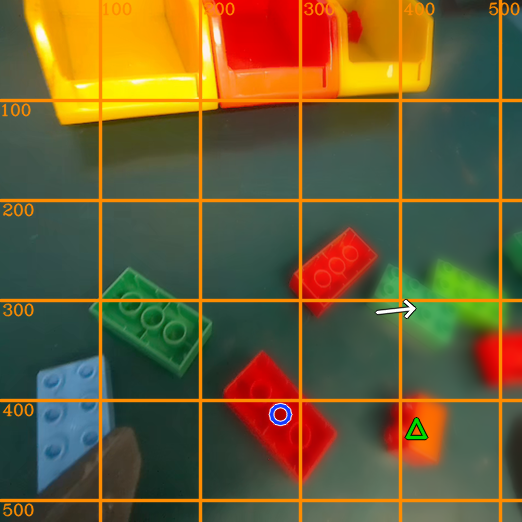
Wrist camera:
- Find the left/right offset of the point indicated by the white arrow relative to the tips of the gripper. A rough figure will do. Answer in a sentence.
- Measured sideways from the fingers, the position of the point indicated by the white arrow is 3 inches to the right.
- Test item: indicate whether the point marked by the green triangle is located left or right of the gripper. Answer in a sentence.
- The lateral correction needed for the point marked by the green triangle is to the right.
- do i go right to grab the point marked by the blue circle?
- No.
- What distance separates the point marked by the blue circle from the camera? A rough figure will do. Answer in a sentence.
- The z-distance from the camera to the point marked by the blue circle is 8 inches.
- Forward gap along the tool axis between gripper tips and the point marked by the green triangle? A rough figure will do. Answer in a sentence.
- Looking down the gripper's axis, the fingertips are behind the point marked by the green triangle by 3 inches.
